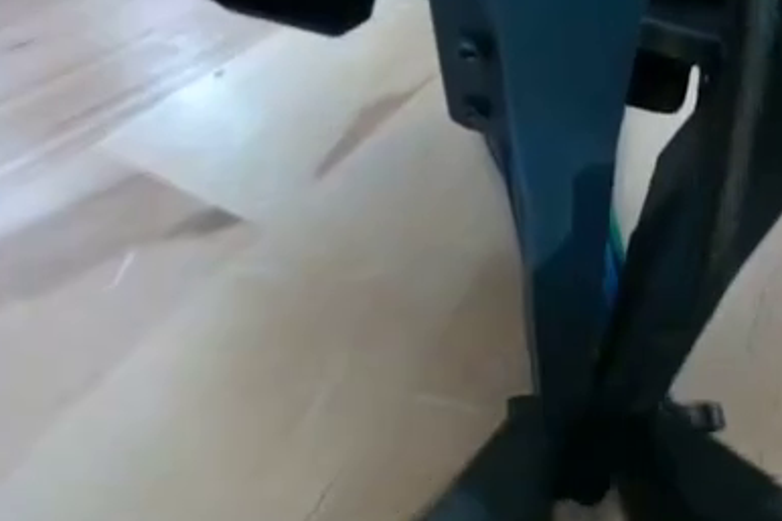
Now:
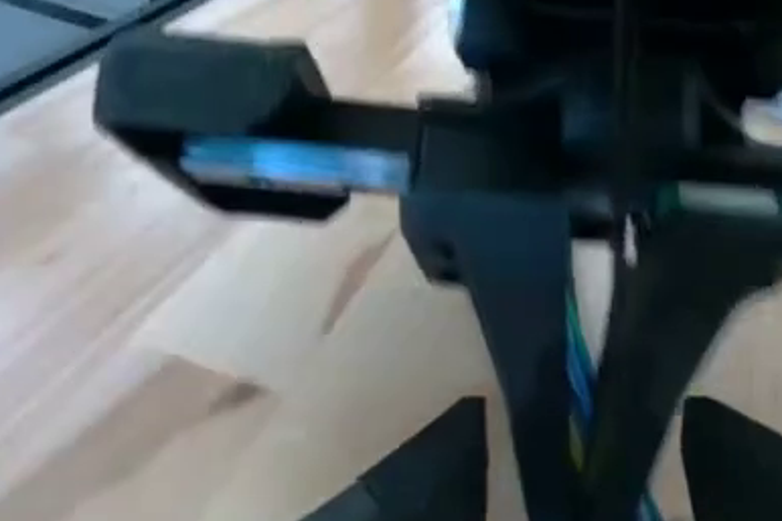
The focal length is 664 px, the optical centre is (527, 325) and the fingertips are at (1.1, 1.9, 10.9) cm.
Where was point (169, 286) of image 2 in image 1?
[152, 97]
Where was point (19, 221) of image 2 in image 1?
out of view
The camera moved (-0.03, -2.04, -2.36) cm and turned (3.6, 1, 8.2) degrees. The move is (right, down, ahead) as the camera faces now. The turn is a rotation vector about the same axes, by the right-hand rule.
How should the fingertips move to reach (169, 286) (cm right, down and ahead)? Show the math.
In image 1: (152, 97)
Lens distortion: small
With the camera's turn undone = (152, 97) rotated by (-3.6, -1, -8.2) degrees = (117, 196)
Shift in y = 196 − 286 = -90 px
Pixels from centre = 196 − 325 = -129 px
Depth = (focal length × move down − pixels from centre × move ahead) / shift = (664 × (-2.04) − (-129) × (-2.36)) / (-90) = (-1354.56 − 304.44) / (-90) = -1659 / (-90) = 18.4 cm
Right of the camera = (x − centre x) × depth / focal length = (169 − 527) × 18.4 / 664 = -9.9 cm
Down from the camera = (y − centre y) × depth / focal length = (286 − 325) × 18.4 / 664 = -1.1 cm
Offset = (right, down, depth) − fingertips = (-9.9, -1.1, 18.4) − (1.1, 1.9, 10.9) = (-11.0, -3.0, 7.5) cm
Between the fingers? no
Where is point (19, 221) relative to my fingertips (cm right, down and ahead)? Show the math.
In image 1: out of view, so can't triangulate
Estimated depth ≈ 19.2 cm
Right of the camera ≈ -14.9 cm
Down from the camera ≈ -3.0 cm
Offset = (right, down, depth) − fingertips = (-14.9, -3.0, 19.2) − (1.1, 1.9, 10.9) = (-16.0, -4.9, 8.3) cm
Between the fingers? no
